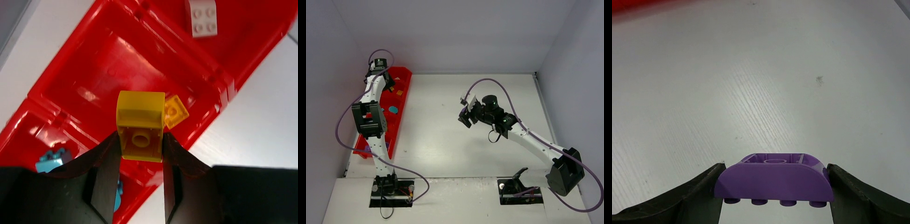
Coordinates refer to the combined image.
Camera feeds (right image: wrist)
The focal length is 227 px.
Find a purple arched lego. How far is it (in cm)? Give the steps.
Pixel: (774, 179)
Endpoints: (719, 176), (829, 181)
Apparent size = sqrt((829 - 719)^2 + (181 - 176)^2) = 110 px
Real size ≈ 5.7 cm
Depth = focal length * real size / apparent size = 227 * 5.7 / 110 = 11.8 cm
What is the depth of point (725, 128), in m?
0.349
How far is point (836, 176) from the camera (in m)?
0.122
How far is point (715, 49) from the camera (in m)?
0.384
